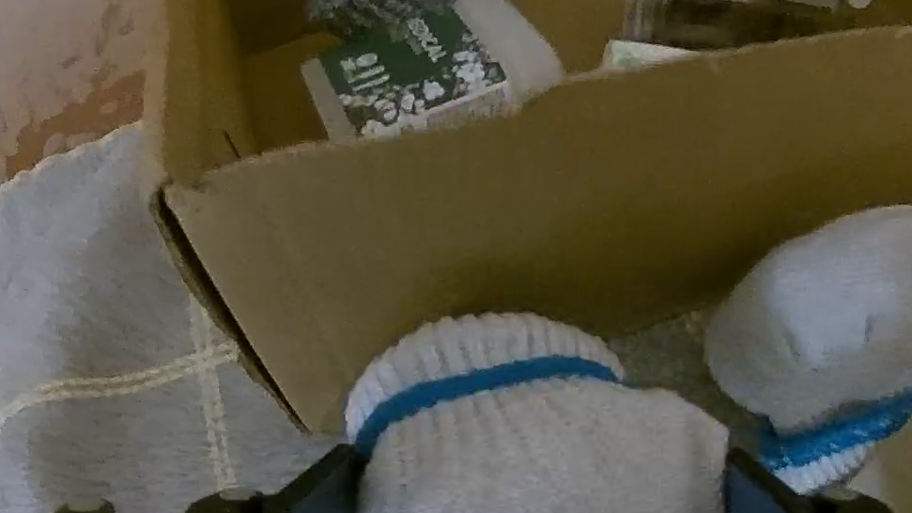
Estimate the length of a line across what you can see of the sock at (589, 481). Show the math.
Physical size ≈ 7.1 cm
Edge pixels: (362, 477), (723, 484)
Size in the image = √((723 - 362)² + (484 - 477)²) = 361 px
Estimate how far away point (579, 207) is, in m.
0.152
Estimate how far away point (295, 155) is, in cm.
11.3
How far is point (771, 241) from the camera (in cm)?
20.0
